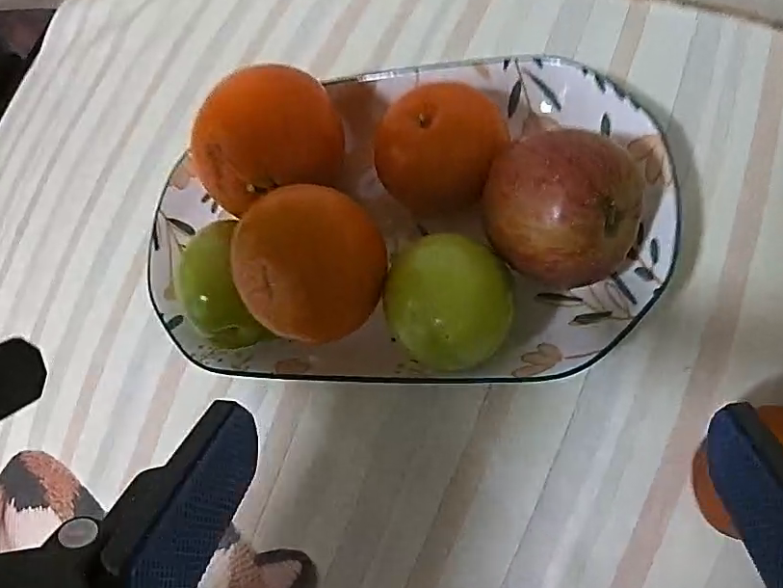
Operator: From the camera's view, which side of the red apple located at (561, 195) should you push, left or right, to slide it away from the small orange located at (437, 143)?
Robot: Left.
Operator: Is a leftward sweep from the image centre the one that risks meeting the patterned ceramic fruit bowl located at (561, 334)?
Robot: No.
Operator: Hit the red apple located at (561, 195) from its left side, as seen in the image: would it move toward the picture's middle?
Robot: No.
